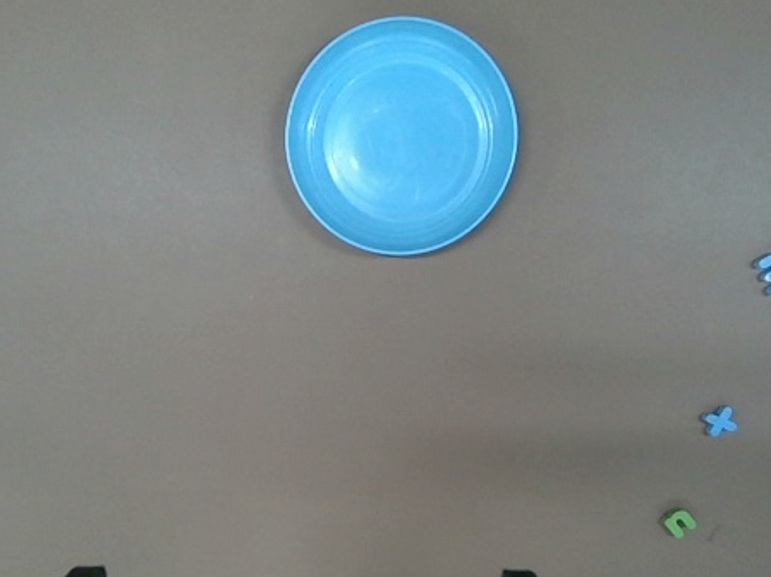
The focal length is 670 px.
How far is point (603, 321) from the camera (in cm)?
61.2
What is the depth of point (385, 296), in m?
0.62
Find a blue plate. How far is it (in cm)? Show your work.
Position in the image: (402, 136)
Edge pixels: (317, 219), (485, 52)
Size in pixels = √((485 − 317)² + (219 − 52)²) = 237 px
Physical size ≈ 19.9 cm
Depth = focal length × physical size ÷ size in pixels = 670 × 19.9 ÷ 237 = 56.3 cm
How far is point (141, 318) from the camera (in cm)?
62.9
